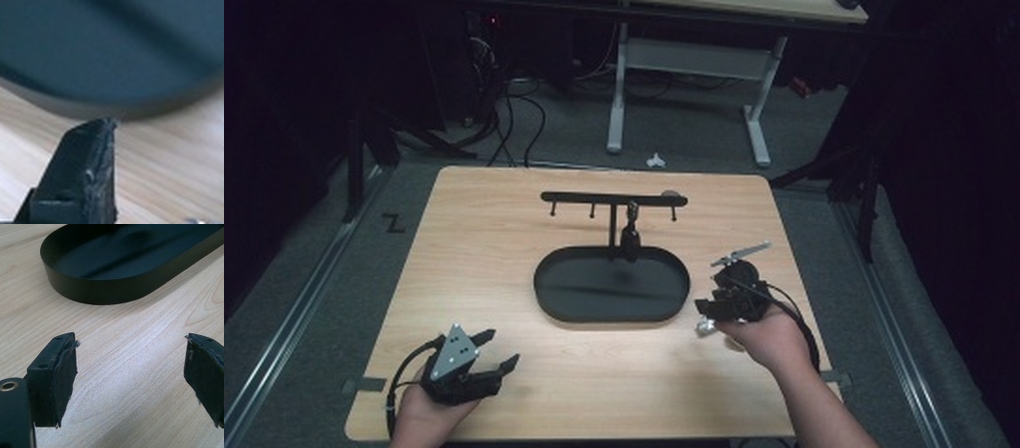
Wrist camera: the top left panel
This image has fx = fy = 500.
[request] Point (8,19) is how far from the camera? [centimetres] A rough figure will do.
[reply] 22
[request] What's the distance to point (138,145) from the camera position? [centimetres] A rough figure will do.
[reply] 20
[request] Point (46,190) closer than 20 centimetres to the lens?
[reply] yes
